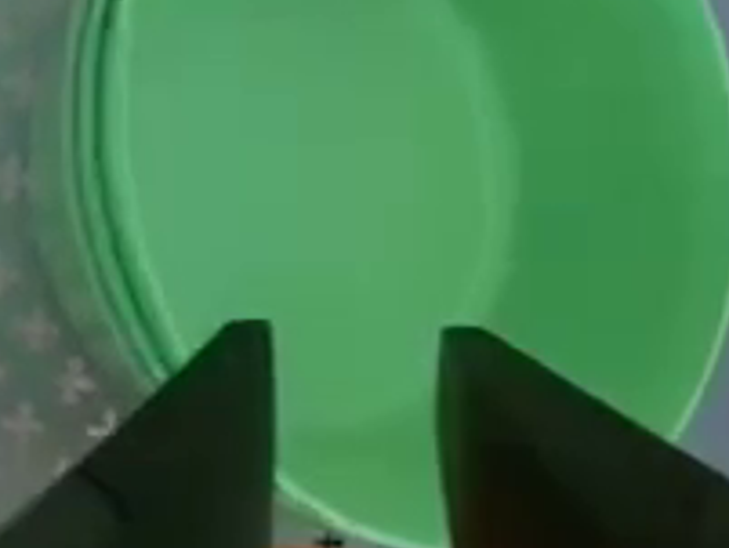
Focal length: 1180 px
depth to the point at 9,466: 0.19 m.
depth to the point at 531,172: 0.23 m.
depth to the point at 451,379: 0.10 m.
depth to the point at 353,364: 0.20 m.
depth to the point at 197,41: 0.19 m.
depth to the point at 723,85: 0.20 m.
